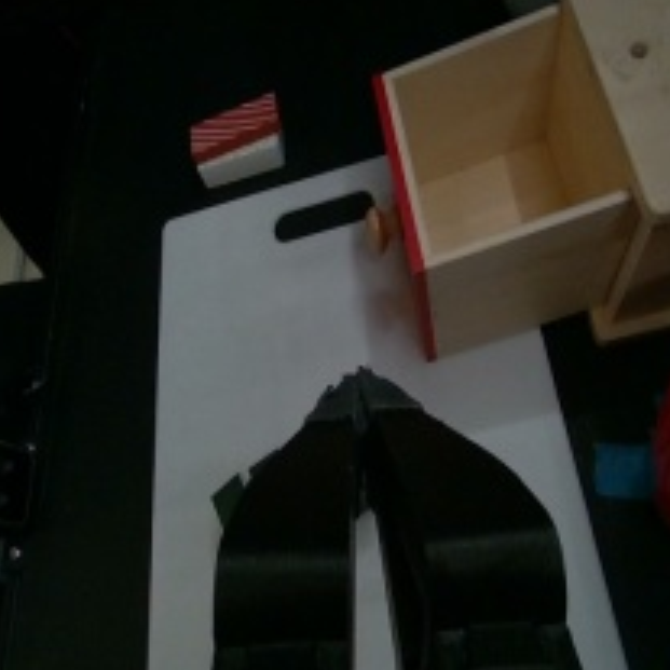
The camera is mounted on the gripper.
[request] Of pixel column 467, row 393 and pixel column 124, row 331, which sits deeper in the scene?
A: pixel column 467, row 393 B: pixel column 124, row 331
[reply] B
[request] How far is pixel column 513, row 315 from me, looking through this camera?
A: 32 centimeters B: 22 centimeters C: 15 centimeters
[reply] A
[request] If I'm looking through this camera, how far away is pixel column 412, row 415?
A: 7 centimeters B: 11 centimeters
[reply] B
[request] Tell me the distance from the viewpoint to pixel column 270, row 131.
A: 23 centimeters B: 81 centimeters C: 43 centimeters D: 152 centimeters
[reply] C
